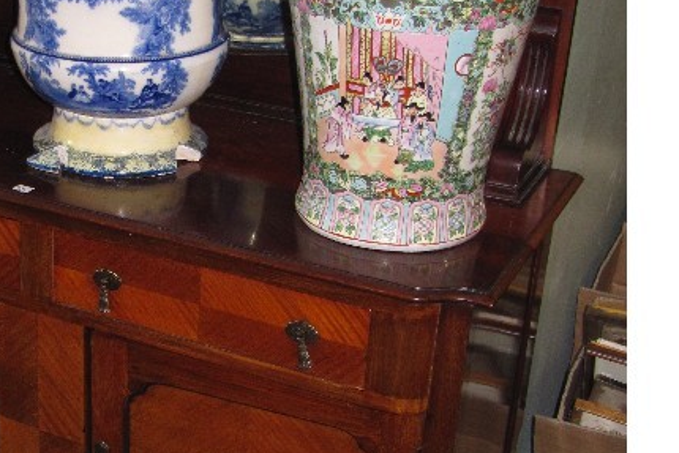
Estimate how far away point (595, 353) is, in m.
2.311
